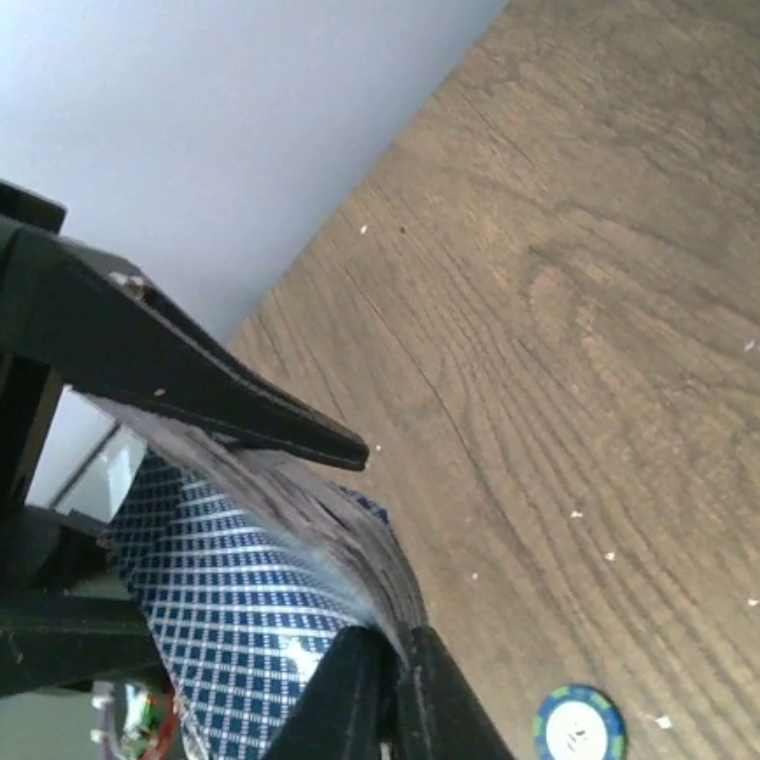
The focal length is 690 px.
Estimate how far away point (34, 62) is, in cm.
49.1
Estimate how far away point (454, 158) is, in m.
0.477
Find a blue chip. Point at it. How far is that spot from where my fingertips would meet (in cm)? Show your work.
Where the fingertips would meet: pixel (387, 666), depth ≈ 9.5 cm
Blue chip: pixel (577, 727), depth ≈ 28.0 cm
Forward = object depth - fingertip depth = 28.0 - 9.5 = 18.5 cm
Right of the fingertips ≈ 8.1 cm
Down from the fingertips ≈ 9.3 cm
Total distance = sqrt(forward^2 + right^2 + down^2) = sqrt(18.5^2 + 8.1^2 + 9.3^2) = 22.2 cm
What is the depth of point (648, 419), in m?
0.309
